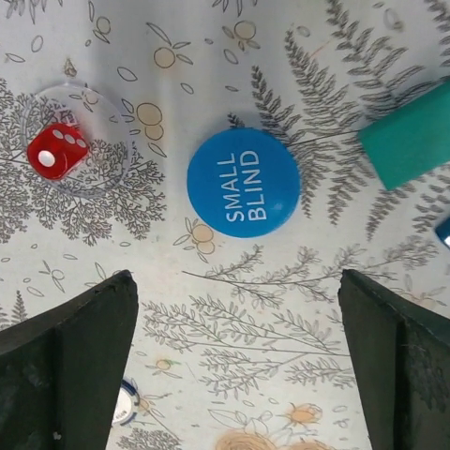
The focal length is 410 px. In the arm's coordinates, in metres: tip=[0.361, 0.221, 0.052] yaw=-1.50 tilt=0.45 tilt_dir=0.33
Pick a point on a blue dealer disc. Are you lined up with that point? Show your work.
Blue dealer disc: at (243, 183)
Going straight down, the gripper lands at: (249, 230)
Offset right in the image: about -0.002 m
Offset up in the image: about 0.023 m
Image right, in the arm's axes = (cos(yaw), sin(yaw)) = (cos(-1.50), sin(-1.50)) = (0.071, -0.997)
Image up, in the arm's axes = (-sin(yaw), cos(yaw)) = (0.997, 0.071)
Move = offset right * image right + offset up * image up = -0.002 * (0.071, -0.997) + 0.023 * (0.997, 0.071) = (0.023, 0.004) m
Target = tip + move = (0.361, 0.221) + (0.023, 0.004) = (0.384, 0.225) m
Length of the move = sqrt(0.023^2 + 0.004^2) = 0.023 m
Lined up (within 0.02 m)? 0.023 >= 0.02, so no
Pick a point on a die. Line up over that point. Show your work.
Die: at (56, 149)
Going straight down, the gripper lands at: (249, 230)
Offset right in the image: about -0.075 m
Offset up in the image: about 0.041 m
Image right, in the arm's axes = (cos(yaw), sin(yaw)) = (cos(-1.50), sin(-1.50)) = (0.071, -0.997)
Image up, in the arm's axes = (-sin(yaw), cos(yaw)) = (0.997, 0.071)
Move = offset right * image right + offset up * image up = -0.075 * (0.071, -0.997) + 0.041 * (0.997, 0.071) = (0.036, 0.078) m
Target = tip + move = (0.361, 0.221) + (0.036, 0.078) = (0.397, 0.299) m
Length of the move = sqrt(0.036^2 + 0.078^2) = 0.086 m
Lined up already (within 0.02 m)? 0.086 >= 0.02, so no
